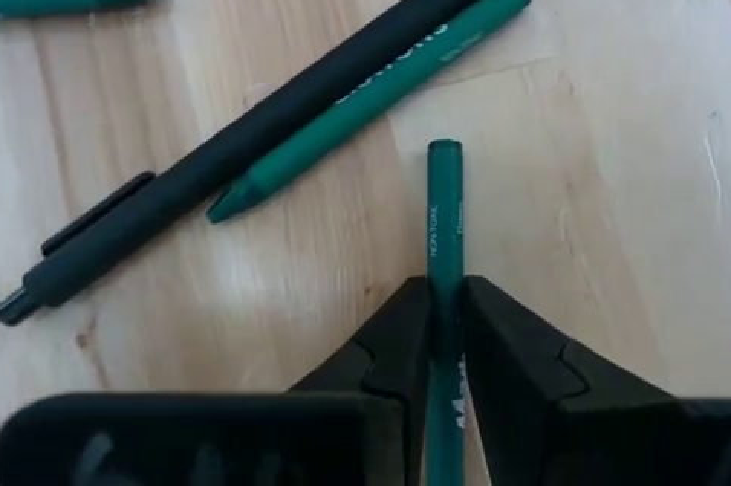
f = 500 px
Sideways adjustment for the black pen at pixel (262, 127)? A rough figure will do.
Something like 0.04 meters to the left.

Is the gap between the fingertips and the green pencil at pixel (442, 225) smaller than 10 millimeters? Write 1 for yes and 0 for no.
0

